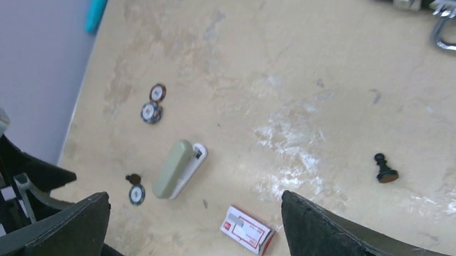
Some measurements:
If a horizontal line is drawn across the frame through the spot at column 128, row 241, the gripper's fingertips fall above it.
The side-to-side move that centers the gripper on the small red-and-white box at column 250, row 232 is 0.08 metres to the right.
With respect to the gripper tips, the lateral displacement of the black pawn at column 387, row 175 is 0.21 metres to the right.
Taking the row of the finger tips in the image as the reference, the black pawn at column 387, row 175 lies above it.
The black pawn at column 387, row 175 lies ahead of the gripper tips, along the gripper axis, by 0.13 metres.
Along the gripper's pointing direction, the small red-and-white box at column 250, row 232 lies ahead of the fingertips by 0.13 metres.
